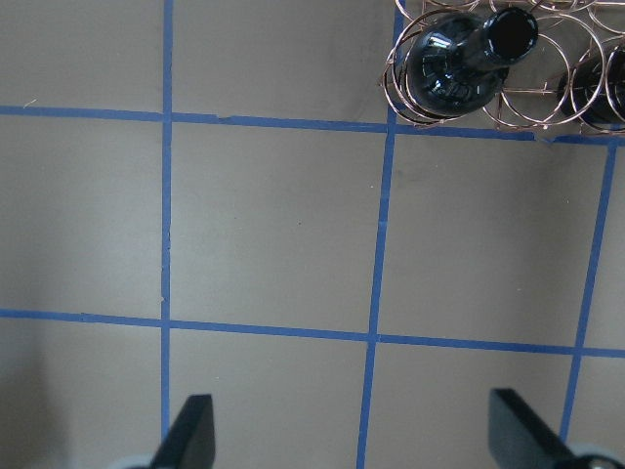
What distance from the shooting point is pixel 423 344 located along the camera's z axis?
52.9 centimetres

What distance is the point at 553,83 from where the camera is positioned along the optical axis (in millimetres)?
473

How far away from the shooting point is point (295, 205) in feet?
1.66

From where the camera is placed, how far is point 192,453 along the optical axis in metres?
0.12

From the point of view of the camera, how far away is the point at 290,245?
0.52 m

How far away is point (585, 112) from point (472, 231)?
0.522 feet

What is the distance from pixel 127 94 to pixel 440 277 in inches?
15.89

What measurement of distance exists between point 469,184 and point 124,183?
1.262 ft

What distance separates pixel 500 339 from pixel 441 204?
0.572 feet

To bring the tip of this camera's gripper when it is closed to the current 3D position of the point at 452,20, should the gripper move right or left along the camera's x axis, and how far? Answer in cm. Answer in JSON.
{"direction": "right", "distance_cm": 8.2}

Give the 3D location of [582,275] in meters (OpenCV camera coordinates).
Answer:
(0.298, 0.049, 0.508)

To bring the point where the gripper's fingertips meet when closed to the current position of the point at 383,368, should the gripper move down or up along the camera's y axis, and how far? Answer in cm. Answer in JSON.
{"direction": "down", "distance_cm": 10.3}

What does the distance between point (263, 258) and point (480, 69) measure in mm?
324

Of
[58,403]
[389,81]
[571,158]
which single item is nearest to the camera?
[389,81]

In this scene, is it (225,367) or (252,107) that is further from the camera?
(225,367)

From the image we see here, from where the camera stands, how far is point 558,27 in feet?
1.52

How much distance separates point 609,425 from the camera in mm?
538

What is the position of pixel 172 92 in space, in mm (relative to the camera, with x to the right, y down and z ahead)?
(-159, -151, 490)

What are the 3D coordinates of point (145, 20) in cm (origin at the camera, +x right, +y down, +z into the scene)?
(-18.3, -22.5, 47.8)

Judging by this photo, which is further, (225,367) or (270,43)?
(225,367)

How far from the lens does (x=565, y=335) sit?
1.708 ft

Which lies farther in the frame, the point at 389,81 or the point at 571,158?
the point at 571,158

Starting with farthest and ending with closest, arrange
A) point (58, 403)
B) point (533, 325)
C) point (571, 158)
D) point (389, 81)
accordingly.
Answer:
point (58, 403) → point (533, 325) → point (571, 158) → point (389, 81)

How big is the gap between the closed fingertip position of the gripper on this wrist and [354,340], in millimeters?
380

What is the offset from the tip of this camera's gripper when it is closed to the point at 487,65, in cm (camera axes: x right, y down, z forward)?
(8.3, -15.2, 9.0)

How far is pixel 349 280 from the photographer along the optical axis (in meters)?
0.52

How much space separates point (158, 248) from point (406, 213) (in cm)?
28.6
